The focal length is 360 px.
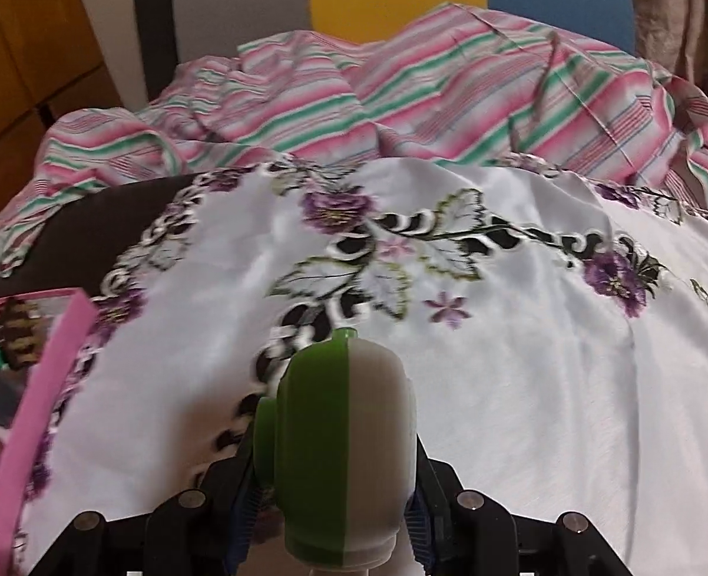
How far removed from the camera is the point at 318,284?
0.237 meters

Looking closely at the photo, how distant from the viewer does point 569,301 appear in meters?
0.219

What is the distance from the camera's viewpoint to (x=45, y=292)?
0.776 feet

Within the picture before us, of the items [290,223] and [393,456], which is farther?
[290,223]

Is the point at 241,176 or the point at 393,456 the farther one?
the point at 241,176

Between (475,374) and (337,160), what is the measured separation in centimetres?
38.2

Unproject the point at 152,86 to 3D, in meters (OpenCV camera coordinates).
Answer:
(-0.595, -0.645, 0.865)

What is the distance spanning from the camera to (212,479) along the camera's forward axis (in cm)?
7.8

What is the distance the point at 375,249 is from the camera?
0.837ft

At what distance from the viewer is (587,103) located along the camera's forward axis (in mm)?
357

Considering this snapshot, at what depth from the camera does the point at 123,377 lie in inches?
7.91

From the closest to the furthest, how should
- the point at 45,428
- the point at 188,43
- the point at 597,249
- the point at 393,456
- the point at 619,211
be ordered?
1. the point at 393,456
2. the point at 45,428
3. the point at 597,249
4. the point at 619,211
5. the point at 188,43

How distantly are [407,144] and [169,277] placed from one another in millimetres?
354

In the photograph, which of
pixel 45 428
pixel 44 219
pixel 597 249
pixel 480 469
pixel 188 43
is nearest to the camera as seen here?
pixel 480 469

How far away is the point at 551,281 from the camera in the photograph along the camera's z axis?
23.0 centimetres

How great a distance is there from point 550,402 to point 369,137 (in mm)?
421

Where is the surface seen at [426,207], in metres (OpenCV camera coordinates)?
(0.058, -0.065, 0.282)

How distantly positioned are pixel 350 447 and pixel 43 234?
556 millimetres

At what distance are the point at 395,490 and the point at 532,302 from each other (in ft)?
0.599

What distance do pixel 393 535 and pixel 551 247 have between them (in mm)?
244

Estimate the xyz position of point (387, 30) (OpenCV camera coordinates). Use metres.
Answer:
(0.080, -0.553, 0.631)

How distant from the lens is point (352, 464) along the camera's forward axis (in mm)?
74

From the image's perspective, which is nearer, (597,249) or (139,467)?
(139,467)
